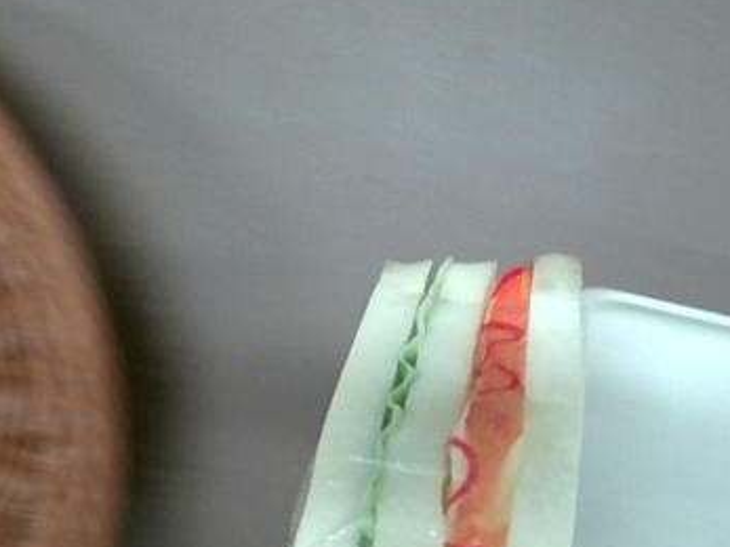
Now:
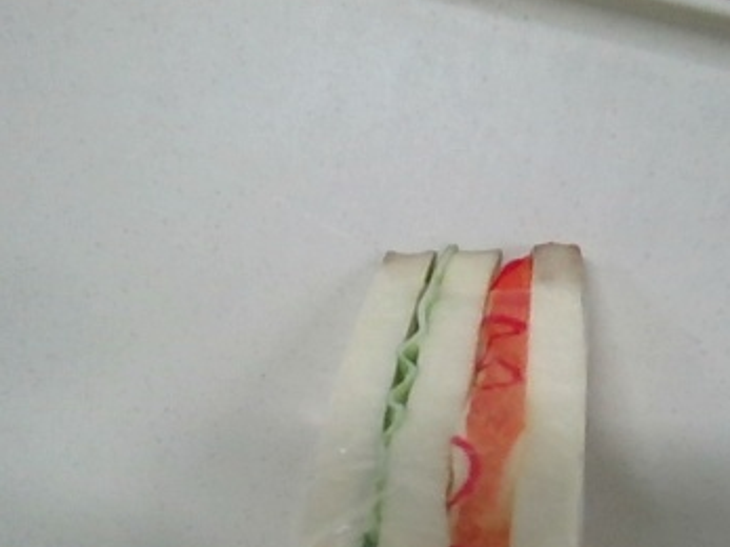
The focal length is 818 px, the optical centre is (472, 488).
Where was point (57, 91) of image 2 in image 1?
[673, 433]
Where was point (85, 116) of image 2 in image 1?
[689, 447]
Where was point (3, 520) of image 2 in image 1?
out of view
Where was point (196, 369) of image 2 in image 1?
out of view
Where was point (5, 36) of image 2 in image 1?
[643, 401]
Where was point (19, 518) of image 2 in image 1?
out of view
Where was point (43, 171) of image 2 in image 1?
[655, 479]
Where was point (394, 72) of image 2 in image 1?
out of view
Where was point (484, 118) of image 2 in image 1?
out of view
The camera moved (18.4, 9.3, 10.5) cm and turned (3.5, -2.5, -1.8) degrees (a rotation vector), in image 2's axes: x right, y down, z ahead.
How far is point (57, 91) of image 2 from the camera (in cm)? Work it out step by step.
Same point in image 1: (673, 433)
Lens distortion: small
Without the rotation = (673, 433) rotated by (-3.5, 2.5, 1.8) degrees = (712, 490)
Disparity in x = 712 - 57 = 655 px
Pixels from centre = 712 - 472 = 240 px
Depth = (focal length * move right - pixels from centre * move ahead) / disparity = (818 * 18.4 - 240 * 10.5) / 655 = (15051.2 - 2520) / 655 = 12531.2 / 655 = 19.1 cm
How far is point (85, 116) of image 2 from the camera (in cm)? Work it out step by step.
Same point in image 1: (689, 447)
Lens distortion: small
Without the rotation = (689, 447) rotated by (-3.5, 2.5, 1.8) degrees = (728, 504)
Disparity in x = 728 - 85 = 643 px
Pixels from centre = 728 - 472 = 256 px
Depth = (focal length * move right - pixels from centre * move ahead) / disparity = (818 * 18.4 - 256 * 10.5) / 643 = (15051.2 - 2688) / 643 = 12363.2 / 643 = 19.2 cm
